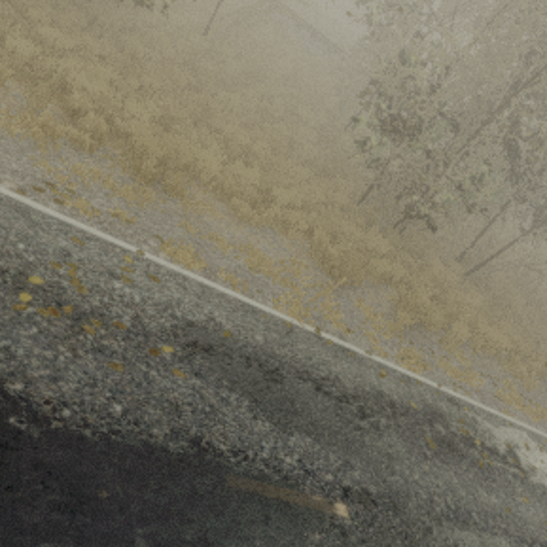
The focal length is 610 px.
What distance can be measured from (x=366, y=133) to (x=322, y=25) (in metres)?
19.4

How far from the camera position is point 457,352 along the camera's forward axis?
1260 centimetres

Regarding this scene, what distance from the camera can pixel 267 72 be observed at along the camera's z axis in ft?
71.1

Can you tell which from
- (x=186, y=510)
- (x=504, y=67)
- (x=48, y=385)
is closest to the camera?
(x=186, y=510)

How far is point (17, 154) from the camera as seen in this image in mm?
9251

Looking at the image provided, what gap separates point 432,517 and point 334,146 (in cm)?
1321

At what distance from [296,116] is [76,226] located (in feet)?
40.1

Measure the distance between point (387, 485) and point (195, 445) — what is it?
8.56 ft

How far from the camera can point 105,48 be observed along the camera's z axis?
14.3m

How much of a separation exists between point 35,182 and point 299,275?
4352 mm

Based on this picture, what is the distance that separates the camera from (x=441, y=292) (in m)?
14.5

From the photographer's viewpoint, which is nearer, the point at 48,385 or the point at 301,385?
the point at 48,385

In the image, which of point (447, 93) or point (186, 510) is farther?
point (447, 93)

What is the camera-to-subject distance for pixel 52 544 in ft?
14.9

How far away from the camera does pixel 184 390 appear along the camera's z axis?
262 inches

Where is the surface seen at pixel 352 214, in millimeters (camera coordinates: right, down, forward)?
(2043, -1370, 15285)

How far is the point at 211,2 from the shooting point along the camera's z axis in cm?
2425

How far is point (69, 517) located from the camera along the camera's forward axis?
15.7 ft

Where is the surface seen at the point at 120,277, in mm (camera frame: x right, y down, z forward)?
(-1786, 113, 7832)

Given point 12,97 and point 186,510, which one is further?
point 12,97

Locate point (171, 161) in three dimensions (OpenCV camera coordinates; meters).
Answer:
(-1.60, -1.76, 11.05)

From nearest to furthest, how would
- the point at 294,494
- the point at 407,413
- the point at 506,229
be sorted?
the point at 294,494, the point at 407,413, the point at 506,229

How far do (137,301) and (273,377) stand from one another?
6.13 feet
